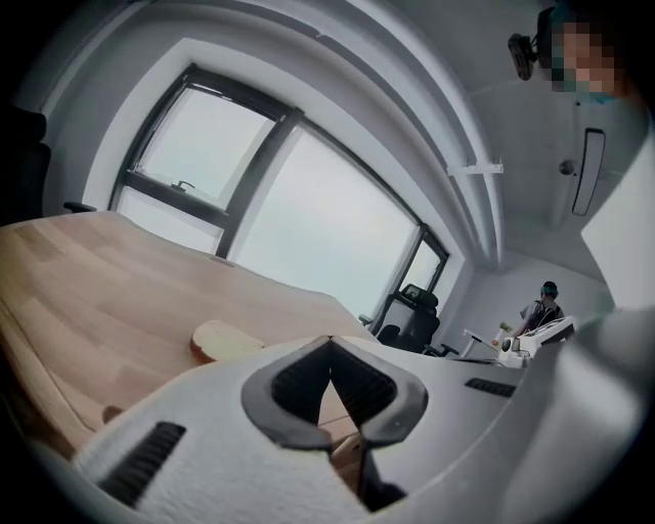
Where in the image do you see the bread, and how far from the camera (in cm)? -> (221, 341), 24 centimetres
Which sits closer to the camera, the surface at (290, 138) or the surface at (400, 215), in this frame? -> the surface at (290, 138)
